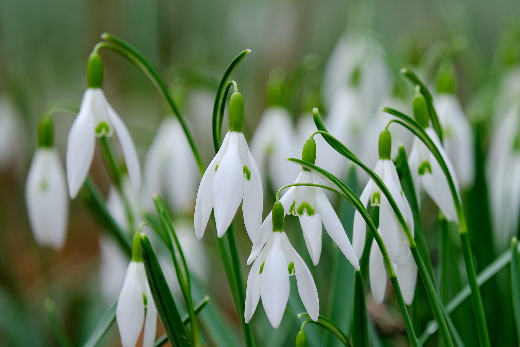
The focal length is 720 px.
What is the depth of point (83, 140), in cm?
17.9
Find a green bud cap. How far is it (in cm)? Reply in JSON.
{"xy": [236, 112], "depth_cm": 15.9}
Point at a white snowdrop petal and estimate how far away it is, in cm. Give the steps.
Location: (228, 186)
Endpoints: (220, 236), (235, 132)
Size in the image = √((235 − 220)² + (236 − 132)²) = 105 px
Physical size ≈ 2.3 cm
Distance from the camera = focal length × physical size / size in the image = 720 × 2.3 / 105 = 15.8 cm
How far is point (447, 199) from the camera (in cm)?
17.4
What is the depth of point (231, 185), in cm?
15.2
